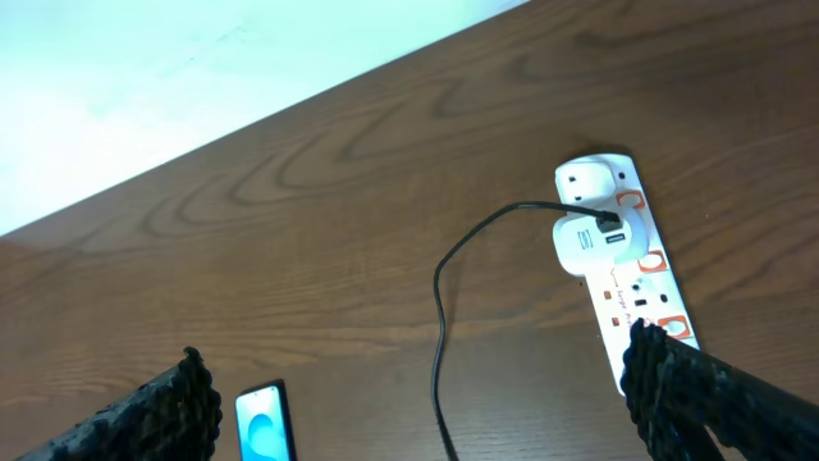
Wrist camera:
Should the jaws be shifted right to match up with the white adapter near (612, 254)? Answer: Yes.
I need the approach-axis distance from the fingertips to the white adapter near (612, 254). Don't use digits. Answer: Twenty-one centimetres.
